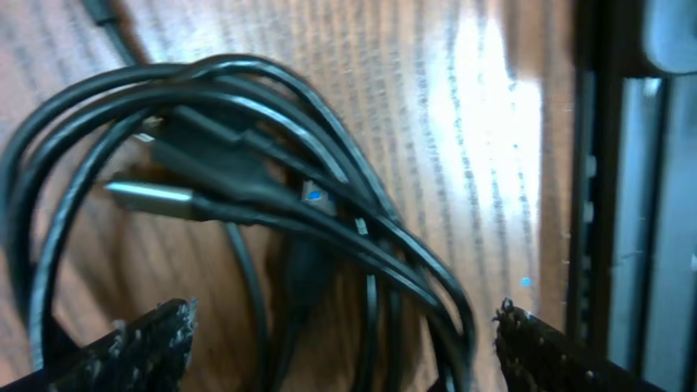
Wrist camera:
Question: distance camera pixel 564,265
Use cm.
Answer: Around 12.5 centimetres.

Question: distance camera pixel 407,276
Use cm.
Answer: Around 9.8 centimetres.

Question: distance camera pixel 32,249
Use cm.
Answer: Around 9.5 centimetres.

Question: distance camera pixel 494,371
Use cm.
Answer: Around 13.5 centimetres.

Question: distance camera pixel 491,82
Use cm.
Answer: Around 10.6 centimetres.

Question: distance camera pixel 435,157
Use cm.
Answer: Around 11.1 centimetres.

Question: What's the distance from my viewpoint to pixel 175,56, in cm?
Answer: Roughly 9.6 centimetres.

